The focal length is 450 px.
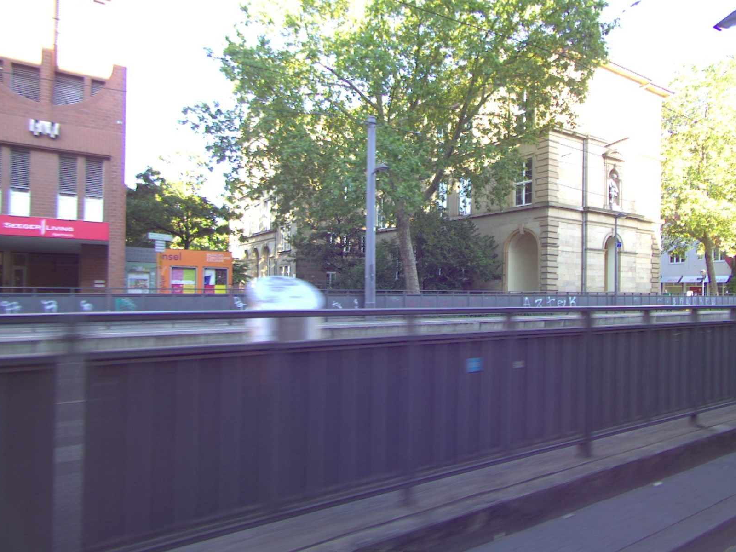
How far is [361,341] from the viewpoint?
10926 mm

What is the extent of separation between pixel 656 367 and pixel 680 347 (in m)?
0.36

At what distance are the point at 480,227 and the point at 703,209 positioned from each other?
21.0 metres

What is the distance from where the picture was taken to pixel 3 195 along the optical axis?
17.5 m

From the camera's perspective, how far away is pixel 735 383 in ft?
13.4

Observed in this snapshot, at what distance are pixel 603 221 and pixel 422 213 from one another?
12950mm

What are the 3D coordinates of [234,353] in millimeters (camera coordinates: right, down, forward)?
(-2646, 1478, 9112)

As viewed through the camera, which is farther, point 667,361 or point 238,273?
point 238,273

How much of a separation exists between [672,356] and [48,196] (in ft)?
69.6

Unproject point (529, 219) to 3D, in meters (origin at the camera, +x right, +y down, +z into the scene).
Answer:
(10.22, -3.44, 28.41)

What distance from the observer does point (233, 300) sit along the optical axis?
12.4 m

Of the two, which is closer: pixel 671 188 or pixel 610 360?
pixel 610 360

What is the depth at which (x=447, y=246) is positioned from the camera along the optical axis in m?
28.7

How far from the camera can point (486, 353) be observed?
30.0 ft

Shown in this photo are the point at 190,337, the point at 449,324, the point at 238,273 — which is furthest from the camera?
the point at 238,273

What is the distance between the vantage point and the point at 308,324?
2.15 metres

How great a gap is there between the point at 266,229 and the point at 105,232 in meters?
25.7

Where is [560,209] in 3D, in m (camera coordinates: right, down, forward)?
(12.14, -4.00, 28.18)

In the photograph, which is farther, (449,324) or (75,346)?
(449,324)

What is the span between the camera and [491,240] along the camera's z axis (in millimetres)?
30949

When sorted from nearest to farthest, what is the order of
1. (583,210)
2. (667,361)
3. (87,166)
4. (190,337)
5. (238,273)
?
1. (667,361)
2. (190,337)
3. (87,166)
4. (238,273)
5. (583,210)

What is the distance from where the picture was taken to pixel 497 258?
28.7m

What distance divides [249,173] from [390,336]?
1071 cm
